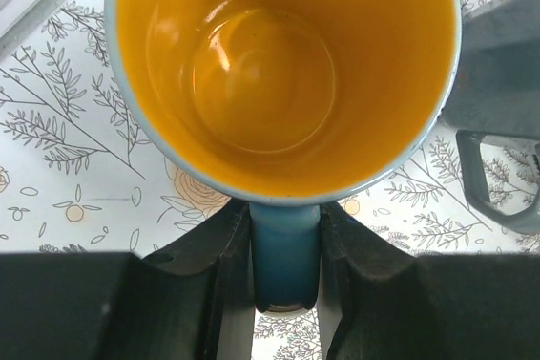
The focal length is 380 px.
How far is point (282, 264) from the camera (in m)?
0.11
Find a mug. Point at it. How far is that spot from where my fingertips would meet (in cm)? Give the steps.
Where the fingertips would meet: at (285, 190), depth ≈ 14.9 cm
Mug: at (284, 45), depth ≈ 15.6 cm
Ahead = object depth - fingertip depth = 15.6 - 14.9 = 0.7 cm
Right of the fingertips ≈ 0.0 cm
Down from the fingertips ≈ -5.9 cm
Distance = sqrt(ahead^2 + right^2 + down^2) = sqrt(0.7^2 + 0.0^2 + (-5.9)^2) = 5.9 cm
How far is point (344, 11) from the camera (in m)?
0.13
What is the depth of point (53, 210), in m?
0.20
